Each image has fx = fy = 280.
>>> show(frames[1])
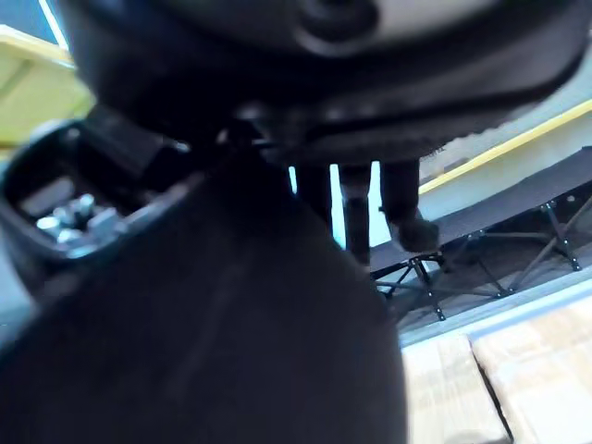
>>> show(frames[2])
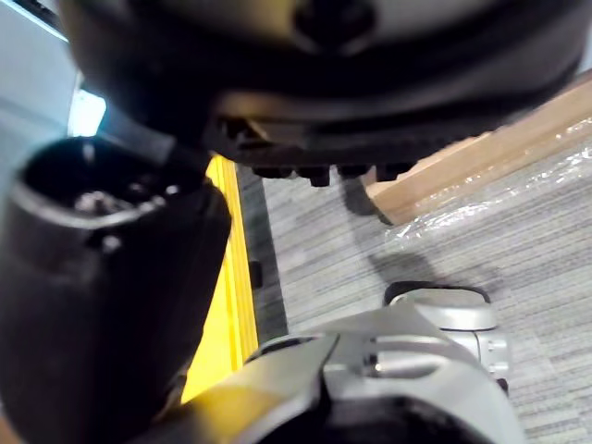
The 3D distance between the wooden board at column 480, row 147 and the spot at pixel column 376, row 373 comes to 52.9 centimeters.
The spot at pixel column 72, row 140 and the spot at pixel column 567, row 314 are 66.7 centimeters apart.
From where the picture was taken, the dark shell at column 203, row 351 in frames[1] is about 4.2 centimeters away.
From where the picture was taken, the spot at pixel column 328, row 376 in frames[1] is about 5.7 centimeters away.
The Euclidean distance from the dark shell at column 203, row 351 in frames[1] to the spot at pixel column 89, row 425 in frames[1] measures 1.5 centimeters.
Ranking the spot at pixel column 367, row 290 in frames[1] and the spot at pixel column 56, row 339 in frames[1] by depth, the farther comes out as the spot at pixel column 367, row 290 in frames[1].
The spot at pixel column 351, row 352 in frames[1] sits 6.1 centimeters from the camera.
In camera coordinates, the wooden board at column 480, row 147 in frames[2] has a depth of 49.5 centimeters.
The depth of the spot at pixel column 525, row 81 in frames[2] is 6.3 centimeters.
